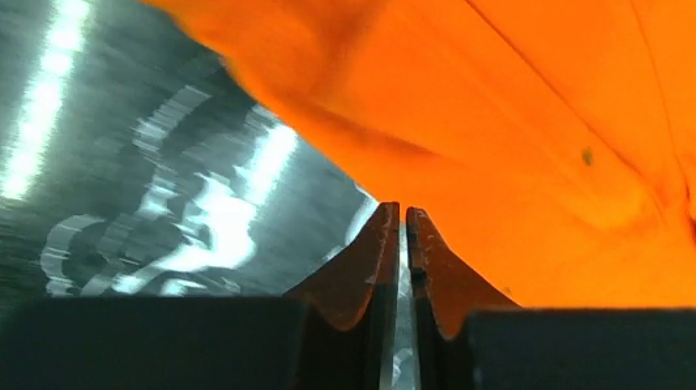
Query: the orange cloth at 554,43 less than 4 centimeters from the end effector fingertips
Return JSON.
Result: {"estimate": false}
